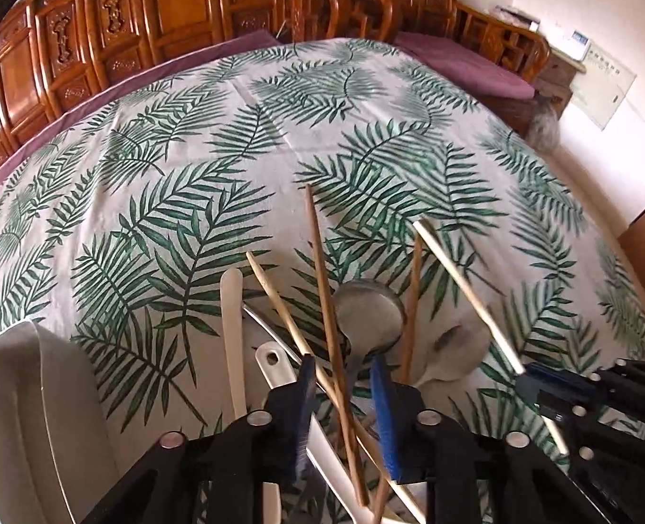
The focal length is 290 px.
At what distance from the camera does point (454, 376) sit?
147mm

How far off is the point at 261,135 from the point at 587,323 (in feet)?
1.109

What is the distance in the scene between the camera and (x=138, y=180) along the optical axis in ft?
0.755

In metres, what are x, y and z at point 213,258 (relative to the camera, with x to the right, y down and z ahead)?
(-0.073, -0.004, 0.186)

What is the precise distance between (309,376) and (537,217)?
10.02 inches

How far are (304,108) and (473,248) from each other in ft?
0.743

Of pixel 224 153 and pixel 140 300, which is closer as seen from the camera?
pixel 140 300

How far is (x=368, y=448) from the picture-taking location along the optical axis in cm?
11.9

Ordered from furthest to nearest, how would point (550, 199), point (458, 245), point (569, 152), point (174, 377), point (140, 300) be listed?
point (569, 152)
point (550, 199)
point (458, 245)
point (140, 300)
point (174, 377)

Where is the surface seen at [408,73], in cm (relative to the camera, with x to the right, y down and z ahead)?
(12.4, -29.5, 37.1)

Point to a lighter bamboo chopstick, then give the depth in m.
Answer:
[293,327], 0.150 m

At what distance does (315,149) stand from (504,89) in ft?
2.809

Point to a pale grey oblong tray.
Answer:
[27, 394]

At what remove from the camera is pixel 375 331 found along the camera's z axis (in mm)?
152

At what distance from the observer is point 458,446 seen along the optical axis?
5.9 cm

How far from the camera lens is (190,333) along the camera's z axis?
0.159 meters

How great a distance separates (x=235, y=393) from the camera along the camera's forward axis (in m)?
0.142

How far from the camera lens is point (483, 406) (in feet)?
0.450

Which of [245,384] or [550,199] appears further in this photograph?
[550,199]

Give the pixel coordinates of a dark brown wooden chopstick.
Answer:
(330, 327)
